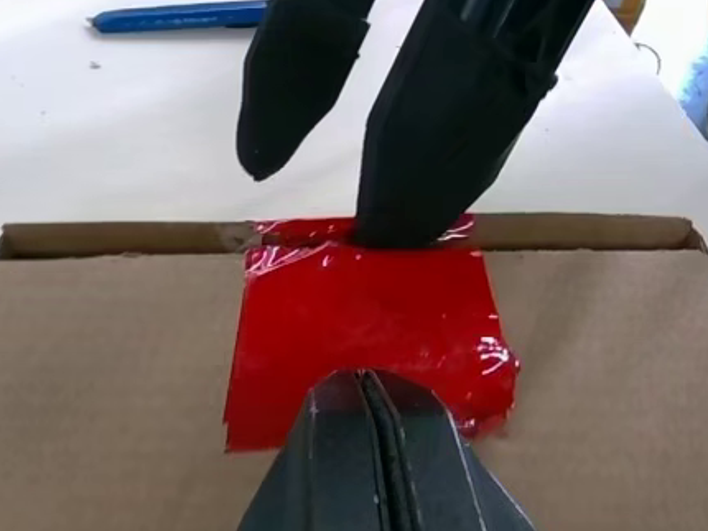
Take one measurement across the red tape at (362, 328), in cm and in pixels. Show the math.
Real size ≈ 4.7 cm
Opposite edges: (235, 337), (500, 320)
Apparent size = √((500 - 235)² + (337 - 320)²) = 266 px
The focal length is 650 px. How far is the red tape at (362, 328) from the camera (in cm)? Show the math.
Distance = focal length · real size / apparent size = 650 · 4.7 / 266 = 11.5 cm
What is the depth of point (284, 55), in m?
0.157
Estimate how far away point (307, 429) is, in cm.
7.2
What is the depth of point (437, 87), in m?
0.103
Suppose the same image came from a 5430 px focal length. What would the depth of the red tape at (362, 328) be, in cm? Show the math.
Distance = focal length · real size / apparent size = 5430 · 4.7 / 266 = 95.9 cm
